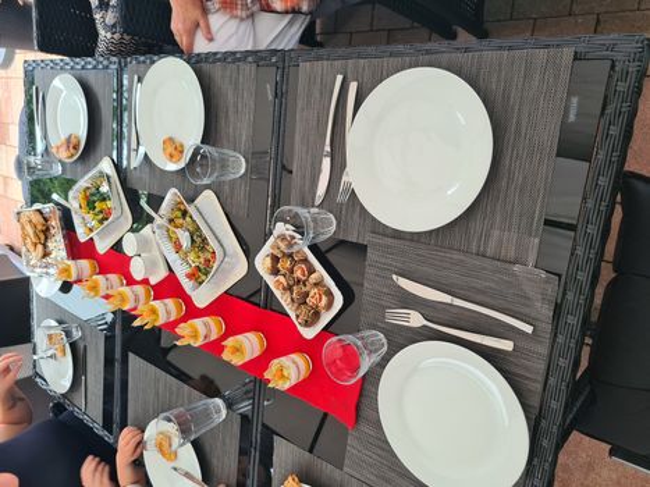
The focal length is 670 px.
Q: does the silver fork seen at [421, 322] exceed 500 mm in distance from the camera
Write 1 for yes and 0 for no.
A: 1
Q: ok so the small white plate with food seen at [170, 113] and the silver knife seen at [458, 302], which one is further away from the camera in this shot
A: The small white plate with food.
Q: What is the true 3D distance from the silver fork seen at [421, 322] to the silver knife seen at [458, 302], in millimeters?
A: Approx. 76 mm.
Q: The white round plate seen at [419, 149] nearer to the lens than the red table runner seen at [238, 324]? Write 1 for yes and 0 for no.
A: 1
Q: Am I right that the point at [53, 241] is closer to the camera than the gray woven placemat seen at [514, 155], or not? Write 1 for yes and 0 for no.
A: 0
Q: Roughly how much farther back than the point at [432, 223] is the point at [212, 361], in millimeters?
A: Approx. 400 mm.
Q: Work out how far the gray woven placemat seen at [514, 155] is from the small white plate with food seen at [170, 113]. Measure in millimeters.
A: Approx. 803 mm.
